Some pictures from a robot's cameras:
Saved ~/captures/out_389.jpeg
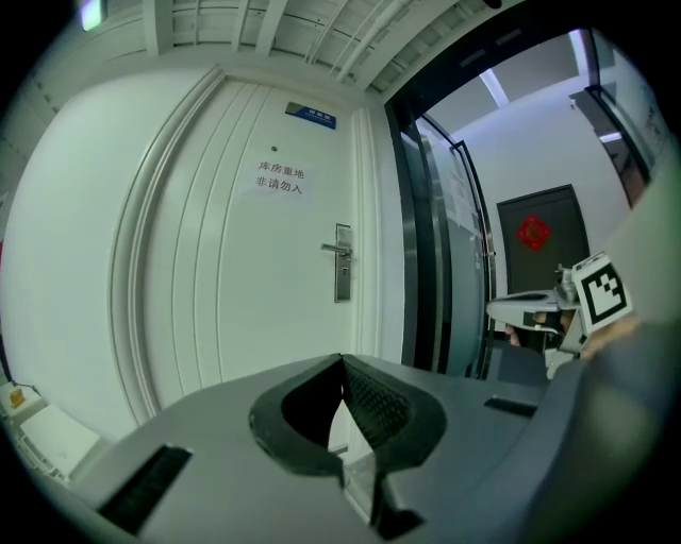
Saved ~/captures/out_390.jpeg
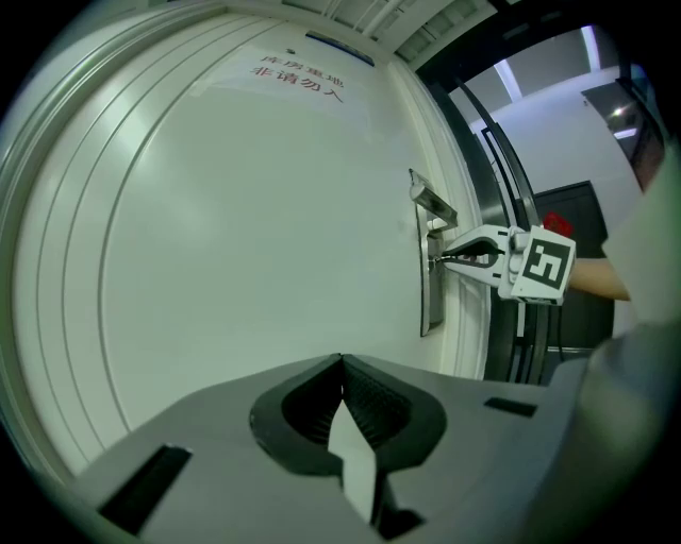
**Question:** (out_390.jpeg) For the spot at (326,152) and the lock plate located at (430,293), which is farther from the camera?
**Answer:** lock plate located at (430,293)

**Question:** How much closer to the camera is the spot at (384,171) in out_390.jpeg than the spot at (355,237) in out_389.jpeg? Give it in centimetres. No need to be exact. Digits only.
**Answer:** 47

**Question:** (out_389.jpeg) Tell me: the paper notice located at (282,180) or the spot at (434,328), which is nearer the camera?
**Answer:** paper notice located at (282,180)

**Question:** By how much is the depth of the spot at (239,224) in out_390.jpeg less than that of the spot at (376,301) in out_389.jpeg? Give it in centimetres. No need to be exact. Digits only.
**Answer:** 55

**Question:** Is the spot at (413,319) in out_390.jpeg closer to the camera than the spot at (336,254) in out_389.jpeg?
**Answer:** yes

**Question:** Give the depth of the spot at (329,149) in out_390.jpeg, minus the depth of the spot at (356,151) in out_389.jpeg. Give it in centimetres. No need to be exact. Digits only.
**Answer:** -57

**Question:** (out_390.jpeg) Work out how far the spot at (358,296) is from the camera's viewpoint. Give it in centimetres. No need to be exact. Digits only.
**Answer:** 20

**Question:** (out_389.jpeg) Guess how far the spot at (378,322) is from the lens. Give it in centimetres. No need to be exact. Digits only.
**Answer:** 68

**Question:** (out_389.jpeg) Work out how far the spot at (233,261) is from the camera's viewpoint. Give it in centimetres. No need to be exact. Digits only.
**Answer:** 48

